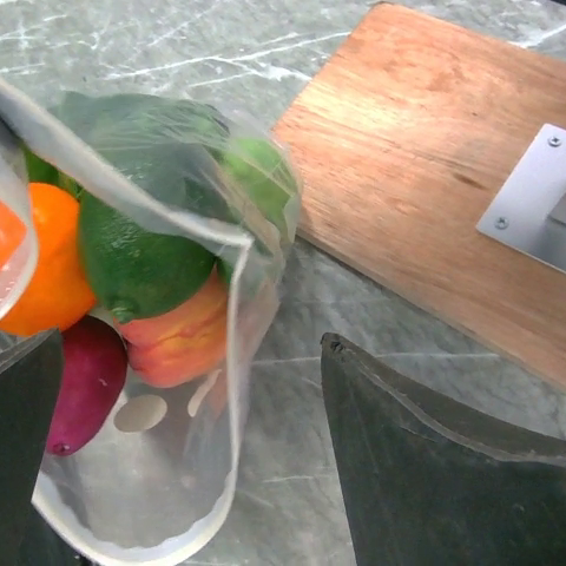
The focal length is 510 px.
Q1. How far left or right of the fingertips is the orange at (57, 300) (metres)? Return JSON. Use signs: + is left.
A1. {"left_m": 0.057}

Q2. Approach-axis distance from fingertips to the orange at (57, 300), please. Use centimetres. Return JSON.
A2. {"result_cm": 4.8}

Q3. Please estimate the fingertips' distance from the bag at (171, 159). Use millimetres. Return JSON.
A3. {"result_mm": 83}

